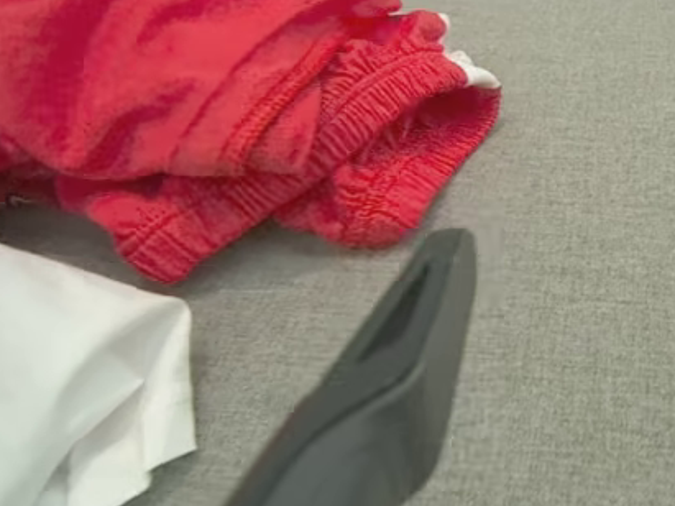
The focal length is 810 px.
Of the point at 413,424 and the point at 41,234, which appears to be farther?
the point at 41,234

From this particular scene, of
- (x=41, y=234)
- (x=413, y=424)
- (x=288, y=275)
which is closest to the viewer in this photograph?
(x=413, y=424)

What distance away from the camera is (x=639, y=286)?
0.226 metres

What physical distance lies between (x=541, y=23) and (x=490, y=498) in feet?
0.838

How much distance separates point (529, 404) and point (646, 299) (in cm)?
4.9

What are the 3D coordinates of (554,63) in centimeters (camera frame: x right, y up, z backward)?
(9.0, 8.2, -33.6)

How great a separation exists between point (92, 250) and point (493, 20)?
0.677 feet

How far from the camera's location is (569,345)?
21.7 centimetres

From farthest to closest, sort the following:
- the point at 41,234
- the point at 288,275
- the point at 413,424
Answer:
the point at 41,234, the point at 288,275, the point at 413,424

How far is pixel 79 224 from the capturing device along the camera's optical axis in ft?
1.001

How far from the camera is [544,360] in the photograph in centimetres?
21.5

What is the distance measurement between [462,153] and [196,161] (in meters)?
0.093

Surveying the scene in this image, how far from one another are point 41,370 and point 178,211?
2.34 inches

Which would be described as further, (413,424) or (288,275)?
(288,275)

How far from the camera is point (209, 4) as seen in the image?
264 millimetres

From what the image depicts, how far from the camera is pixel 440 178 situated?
0.892 ft

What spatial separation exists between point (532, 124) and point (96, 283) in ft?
0.513

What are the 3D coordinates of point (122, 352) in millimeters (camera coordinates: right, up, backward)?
(-50, -24, -223)

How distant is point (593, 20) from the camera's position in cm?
37.0

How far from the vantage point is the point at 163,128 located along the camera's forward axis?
0.817ft

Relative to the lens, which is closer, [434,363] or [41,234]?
[434,363]

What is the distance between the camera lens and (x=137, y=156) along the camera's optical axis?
0.254 metres

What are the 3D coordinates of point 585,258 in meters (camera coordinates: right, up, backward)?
(0.074, -0.002, -0.239)
